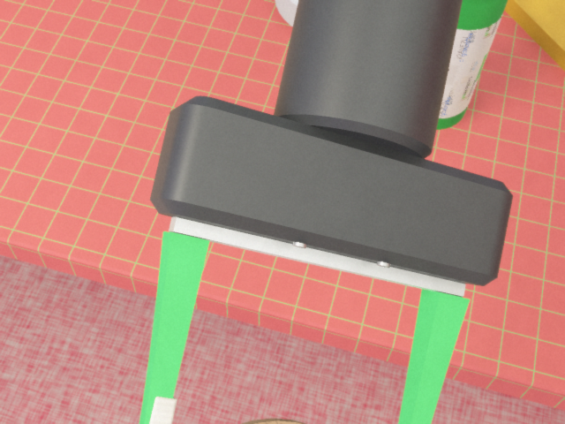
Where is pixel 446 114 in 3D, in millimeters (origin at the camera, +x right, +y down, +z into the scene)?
(131, -78, 607)

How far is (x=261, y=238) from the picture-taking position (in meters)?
0.28

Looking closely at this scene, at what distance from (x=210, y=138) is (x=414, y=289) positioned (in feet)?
1.07

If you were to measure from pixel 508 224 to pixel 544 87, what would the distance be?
0.15 metres

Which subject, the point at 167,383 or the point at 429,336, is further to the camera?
the point at 429,336

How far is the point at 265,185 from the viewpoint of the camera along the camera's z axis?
0.26m

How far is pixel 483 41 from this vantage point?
0.54 meters

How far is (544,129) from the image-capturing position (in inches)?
24.73

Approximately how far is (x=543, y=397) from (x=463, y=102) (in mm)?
232

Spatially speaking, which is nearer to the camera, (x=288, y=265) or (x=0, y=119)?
(x=288, y=265)

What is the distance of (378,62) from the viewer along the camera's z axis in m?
0.26

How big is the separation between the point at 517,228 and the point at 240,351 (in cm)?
87.5

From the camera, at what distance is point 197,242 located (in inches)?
10.42

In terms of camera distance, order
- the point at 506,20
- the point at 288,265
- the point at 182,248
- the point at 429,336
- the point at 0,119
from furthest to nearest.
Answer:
the point at 506,20, the point at 0,119, the point at 288,265, the point at 429,336, the point at 182,248

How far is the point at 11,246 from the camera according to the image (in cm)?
55.9

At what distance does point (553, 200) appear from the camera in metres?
0.59

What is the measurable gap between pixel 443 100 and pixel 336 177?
347mm

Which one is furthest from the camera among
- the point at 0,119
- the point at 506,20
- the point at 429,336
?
the point at 506,20

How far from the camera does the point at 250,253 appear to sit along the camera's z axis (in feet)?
1.82

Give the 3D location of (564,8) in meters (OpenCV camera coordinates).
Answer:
(0.260, -0.187, 0.701)

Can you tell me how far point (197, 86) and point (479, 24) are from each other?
23.8 centimetres

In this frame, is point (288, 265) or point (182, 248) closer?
point (182, 248)

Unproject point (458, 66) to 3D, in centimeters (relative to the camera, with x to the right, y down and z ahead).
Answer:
(13.0, -10.7, 56.0)
